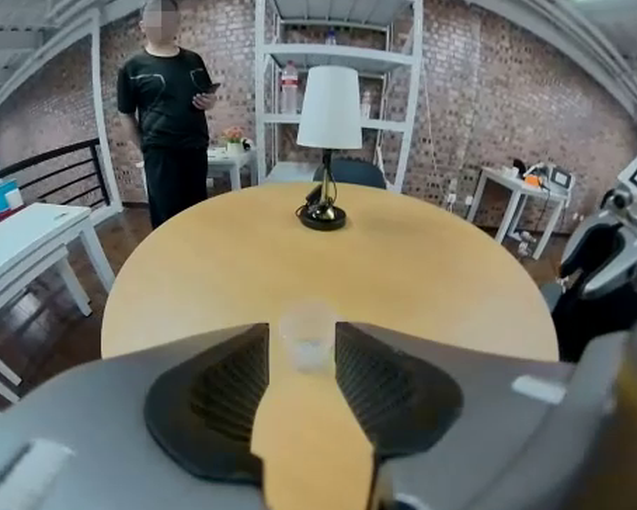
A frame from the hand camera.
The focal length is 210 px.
Judging by eye, pixel (403, 200) is seventy-nine centimetres from the camera.
Measured from the camera, the farther of pixel (493, 200) and pixel (302, 52) is pixel (493, 200).
Along the camera's viewing axis, pixel (118, 159) is one hundred eighty-six centimetres out.
The camera's distance to pixel (389, 54) comes out to ninety-one centimetres.
